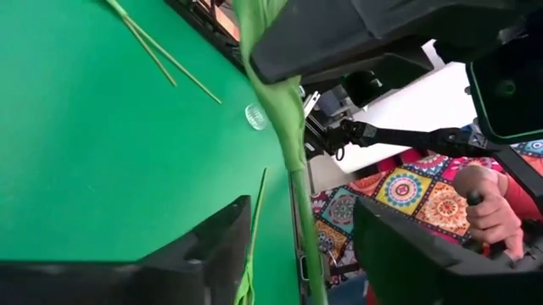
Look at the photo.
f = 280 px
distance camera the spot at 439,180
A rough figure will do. 180 cm
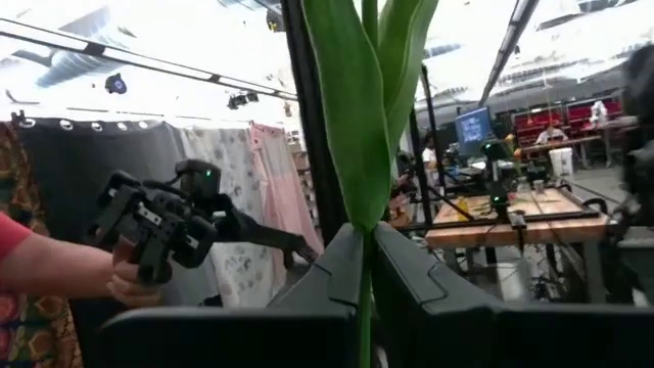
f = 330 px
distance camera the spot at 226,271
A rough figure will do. 286 cm
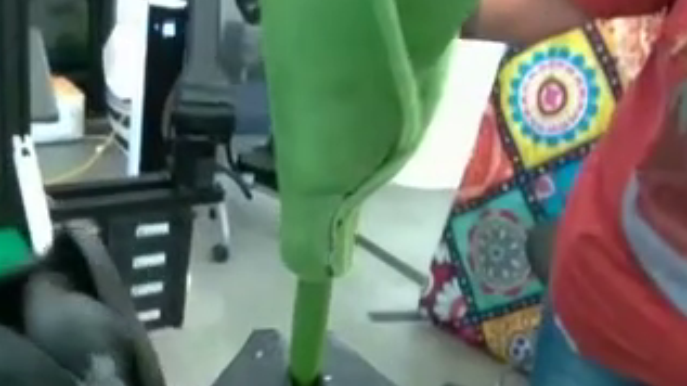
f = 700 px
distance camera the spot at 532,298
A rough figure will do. 193 cm
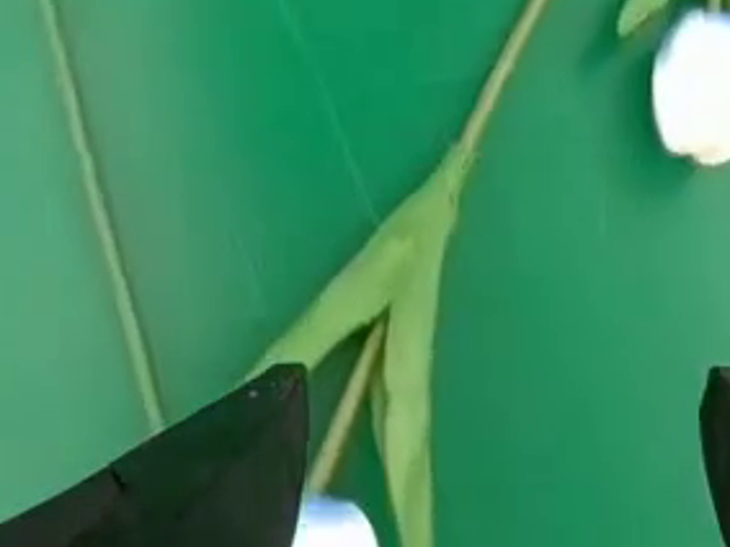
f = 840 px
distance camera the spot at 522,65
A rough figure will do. 26 cm
